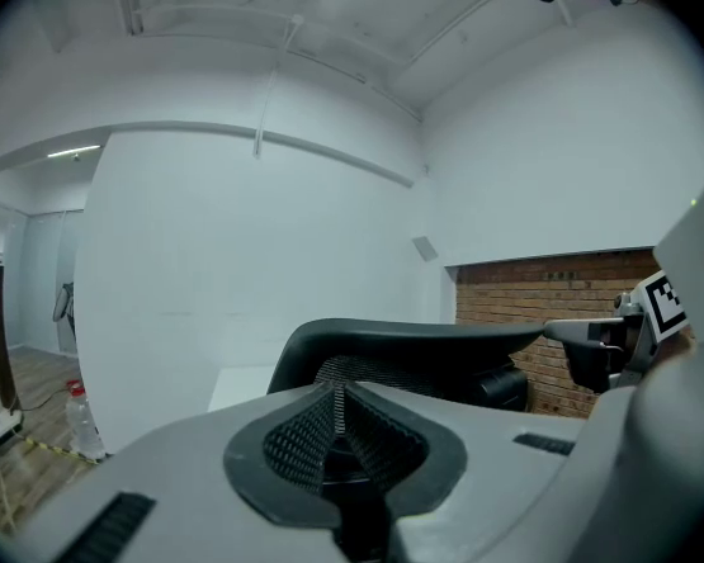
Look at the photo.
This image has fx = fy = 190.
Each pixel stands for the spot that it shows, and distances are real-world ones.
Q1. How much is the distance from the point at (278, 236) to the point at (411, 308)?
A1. ~3.7 ft

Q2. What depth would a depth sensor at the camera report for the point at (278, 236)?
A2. ~3.4 ft

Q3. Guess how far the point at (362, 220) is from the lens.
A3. ~4.3 ft

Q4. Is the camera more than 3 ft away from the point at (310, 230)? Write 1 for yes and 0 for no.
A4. 1

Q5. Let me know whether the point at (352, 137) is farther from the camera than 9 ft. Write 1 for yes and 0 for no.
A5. 0

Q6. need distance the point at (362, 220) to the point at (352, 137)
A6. ~2.2 ft

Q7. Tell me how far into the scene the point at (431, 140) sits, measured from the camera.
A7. ~5.3 ft

